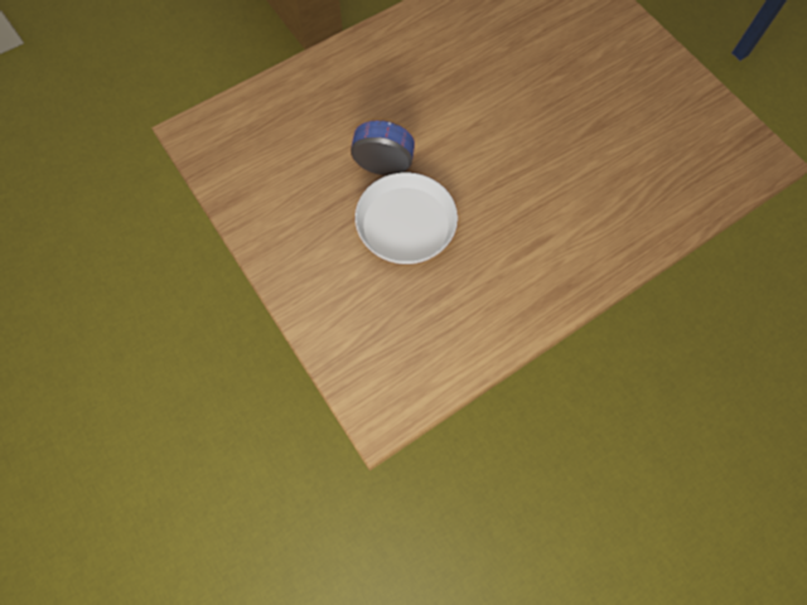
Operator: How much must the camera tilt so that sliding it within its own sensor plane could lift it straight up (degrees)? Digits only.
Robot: 68
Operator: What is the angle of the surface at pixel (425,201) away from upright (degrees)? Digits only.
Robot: 89
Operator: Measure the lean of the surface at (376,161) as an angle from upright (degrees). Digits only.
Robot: 0
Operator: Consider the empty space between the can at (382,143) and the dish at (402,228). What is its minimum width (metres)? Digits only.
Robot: 0.007
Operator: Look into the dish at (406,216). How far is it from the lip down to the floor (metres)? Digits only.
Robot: 0.021
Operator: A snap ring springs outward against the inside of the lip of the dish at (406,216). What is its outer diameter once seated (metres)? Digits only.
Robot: 0.132
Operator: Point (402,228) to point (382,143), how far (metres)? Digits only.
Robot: 0.116
